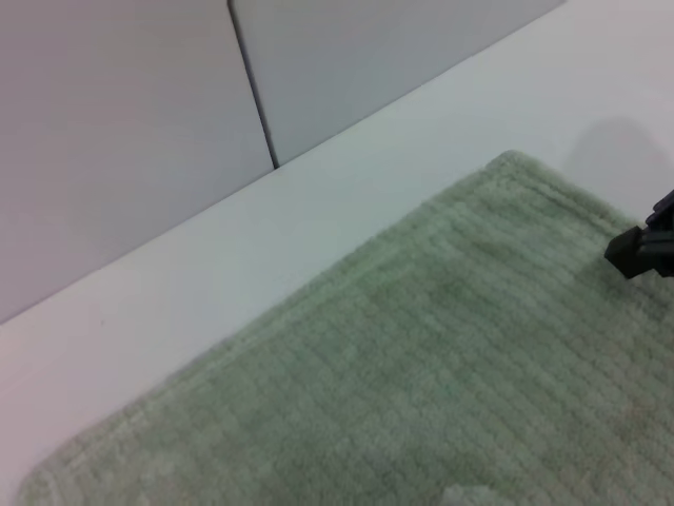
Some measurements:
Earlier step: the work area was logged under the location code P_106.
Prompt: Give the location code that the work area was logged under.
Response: P_106

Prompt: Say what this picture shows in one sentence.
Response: A greyish-green ribbed cloth lies on a white surface next to pale panels with a dark seam between them, and part of a black gripper shows at the right edge.

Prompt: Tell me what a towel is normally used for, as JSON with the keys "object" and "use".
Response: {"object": "towel", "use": "drying or wiping things"}

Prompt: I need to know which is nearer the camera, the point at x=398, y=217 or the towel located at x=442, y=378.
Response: The towel located at x=442, y=378.

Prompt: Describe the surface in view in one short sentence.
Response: It is a smooth, plain white surface.

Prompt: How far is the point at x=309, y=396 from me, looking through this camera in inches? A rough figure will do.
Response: 13 inches.

